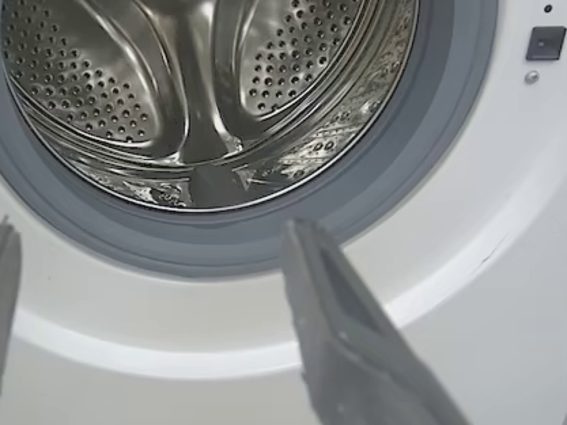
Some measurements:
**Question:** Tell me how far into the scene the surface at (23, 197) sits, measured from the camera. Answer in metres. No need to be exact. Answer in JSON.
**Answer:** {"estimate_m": 0.44}

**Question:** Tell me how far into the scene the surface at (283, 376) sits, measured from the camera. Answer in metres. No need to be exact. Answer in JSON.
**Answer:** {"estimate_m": 0.54}

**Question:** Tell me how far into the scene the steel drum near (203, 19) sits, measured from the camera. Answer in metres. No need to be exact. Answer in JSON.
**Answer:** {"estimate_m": 0.79}

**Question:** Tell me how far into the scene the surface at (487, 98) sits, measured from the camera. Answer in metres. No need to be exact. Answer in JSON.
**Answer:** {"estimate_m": 0.48}

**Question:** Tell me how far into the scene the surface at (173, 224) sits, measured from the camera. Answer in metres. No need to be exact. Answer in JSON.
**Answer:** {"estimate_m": 0.51}

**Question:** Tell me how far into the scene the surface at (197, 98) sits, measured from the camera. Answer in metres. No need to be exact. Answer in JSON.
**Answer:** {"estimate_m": 0.84}

